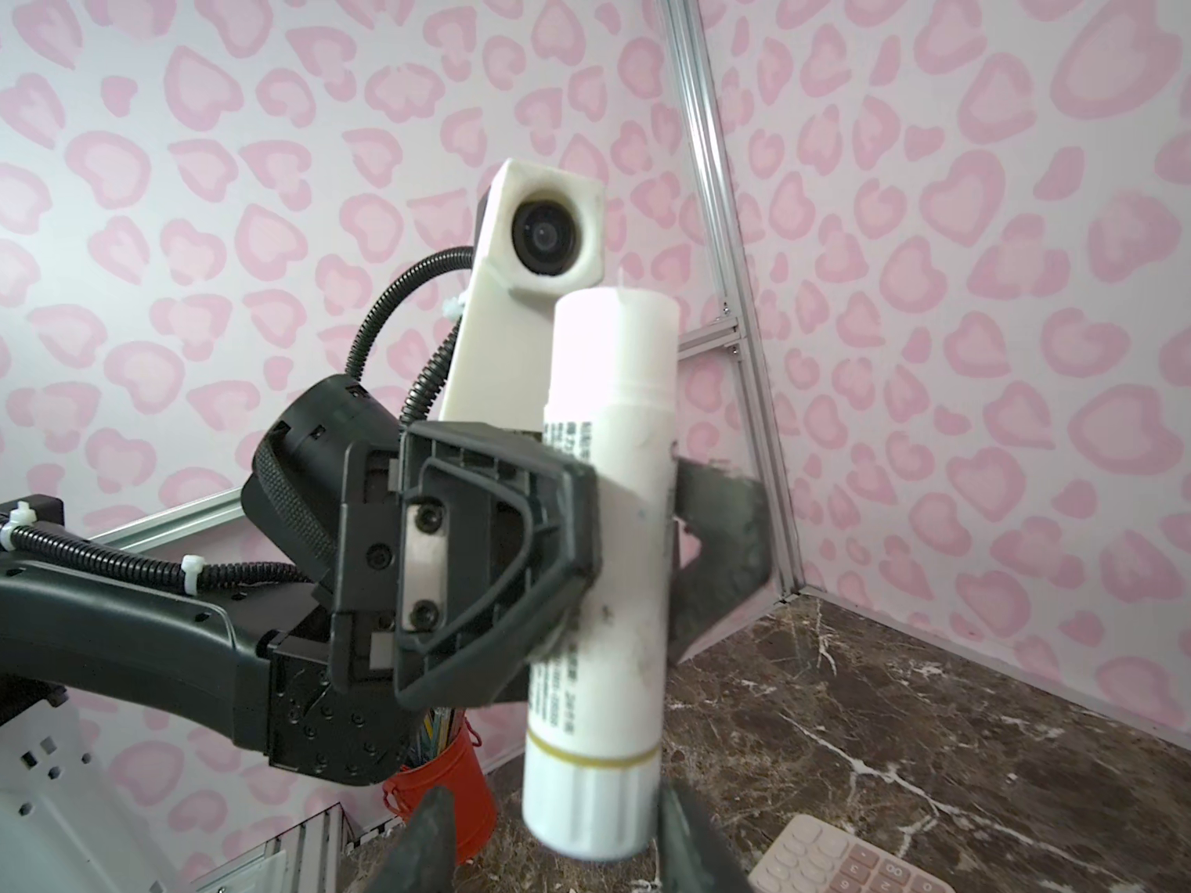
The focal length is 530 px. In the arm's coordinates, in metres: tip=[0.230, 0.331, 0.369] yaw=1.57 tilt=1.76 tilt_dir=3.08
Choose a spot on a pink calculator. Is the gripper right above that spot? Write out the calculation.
Pink calculator: at (855, 887)
Going straight down, the gripper lands at: (546, 772)
Gap right in the picture ≈ 0.129 m
Gap up in the picture ≈ 0.219 m (measured parallel to the ground, though from here the point appears below the landing spot)
Picture right, in the arm's axes = (cos(yaw), sin(yaw)) = (cos(1.57), sin(1.57)) = (0.001, 1.000)
Picture up, in the arm's axes = (-sin(yaw), cos(yaw)) = (-1.000, 0.001)
Move = gap right × picture right + gap up × picture up = 0.129 × (0.001, 1.000) + 0.219 × (-1.000, 0.001) = (-0.219, 0.129) m
New position = tip + move = (0.230, 0.331) + (-0.219, 0.129) = (0.011, 0.460) m
Length of the move = √((-0.219)² + 0.129²) = 0.254 m
Lined up (within 0.02 m)? 0.254 ≥ 0.02, so no
